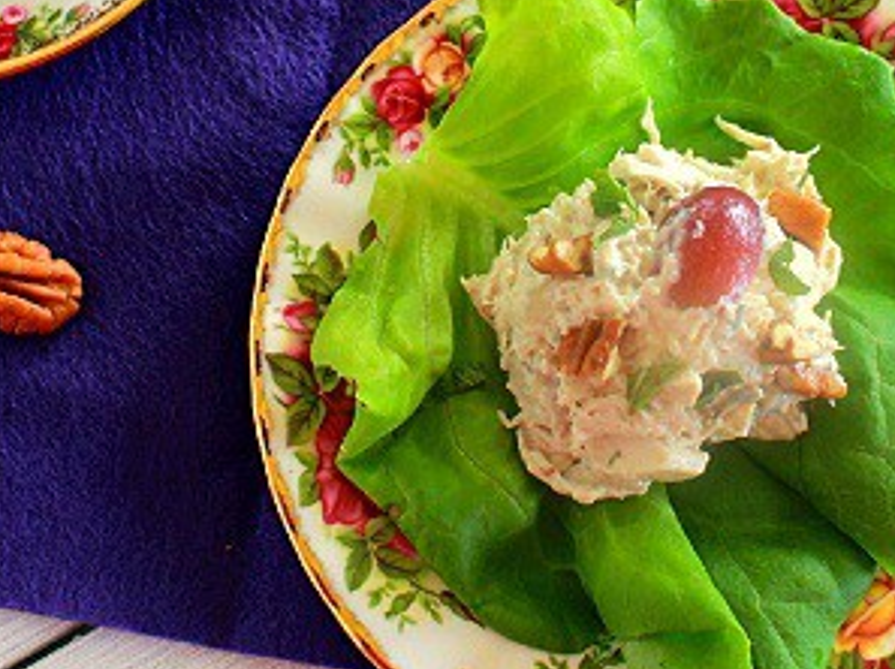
- How wide do my fingers need to spread to hold the chicken salad scoop (inches)?
- Approx. 2.8 inches
- Let me check the distance from the purple fabric cloth located at (218, 61) to the chicken salad scoop located at (664, 314). (Unit: inches)
- Approx. 4.8 inches
- Please compare the chicken salad scoop and the purple fabric cloth and say which is nearer to the camera.
- The chicken salad scoop
